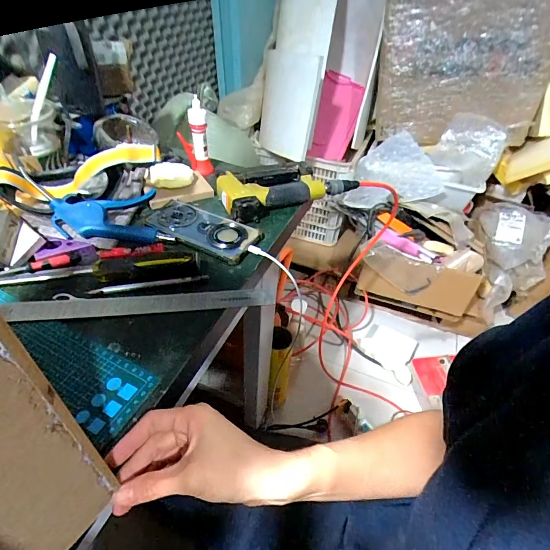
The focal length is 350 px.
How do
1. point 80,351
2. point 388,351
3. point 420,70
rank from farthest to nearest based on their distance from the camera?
point 388,351, point 420,70, point 80,351

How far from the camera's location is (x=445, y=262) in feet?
3.83

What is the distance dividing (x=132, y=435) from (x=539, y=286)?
1456 mm

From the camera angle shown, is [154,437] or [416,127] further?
[416,127]

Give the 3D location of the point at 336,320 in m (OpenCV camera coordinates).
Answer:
(0.235, 0.172, 1.339)

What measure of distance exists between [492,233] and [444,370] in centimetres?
50.2

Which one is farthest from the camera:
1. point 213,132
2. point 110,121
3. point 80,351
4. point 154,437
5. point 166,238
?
point 213,132

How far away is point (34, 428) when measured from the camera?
17.3cm

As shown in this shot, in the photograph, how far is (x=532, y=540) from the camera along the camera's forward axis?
6.71 inches

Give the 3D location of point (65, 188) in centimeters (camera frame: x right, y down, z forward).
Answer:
(-30.8, -12.8, 51.8)

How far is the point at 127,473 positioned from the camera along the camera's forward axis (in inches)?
11.26

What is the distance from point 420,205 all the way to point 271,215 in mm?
807

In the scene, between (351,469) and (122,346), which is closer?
(351,469)

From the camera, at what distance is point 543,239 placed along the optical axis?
1175mm

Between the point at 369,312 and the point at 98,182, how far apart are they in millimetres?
1120

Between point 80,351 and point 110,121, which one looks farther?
point 110,121

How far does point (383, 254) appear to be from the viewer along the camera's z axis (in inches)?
44.93

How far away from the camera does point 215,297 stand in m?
0.43

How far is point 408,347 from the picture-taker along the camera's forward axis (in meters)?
1.31

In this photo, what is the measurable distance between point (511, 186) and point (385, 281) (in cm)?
55.4

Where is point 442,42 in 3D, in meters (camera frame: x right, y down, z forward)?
(0.498, -0.690, 1.043)

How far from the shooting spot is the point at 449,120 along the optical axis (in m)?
1.20

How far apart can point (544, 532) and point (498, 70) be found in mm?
1270
